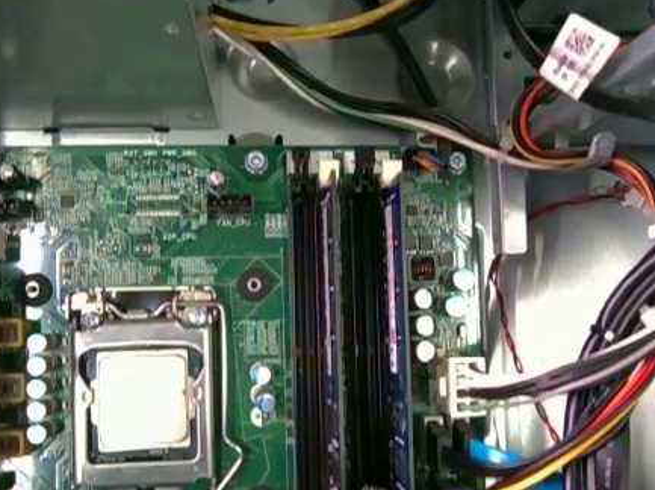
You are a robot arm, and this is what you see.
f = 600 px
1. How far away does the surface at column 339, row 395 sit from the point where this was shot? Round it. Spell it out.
Nineteen centimetres
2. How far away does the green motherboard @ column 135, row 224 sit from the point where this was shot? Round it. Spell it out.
Twenty-one centimetres
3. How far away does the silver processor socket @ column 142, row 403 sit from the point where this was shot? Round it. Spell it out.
Nineteen centimetres
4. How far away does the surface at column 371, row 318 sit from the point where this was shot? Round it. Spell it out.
Twenty centimetres
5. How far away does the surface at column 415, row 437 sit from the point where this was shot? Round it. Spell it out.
Twenty centimetres
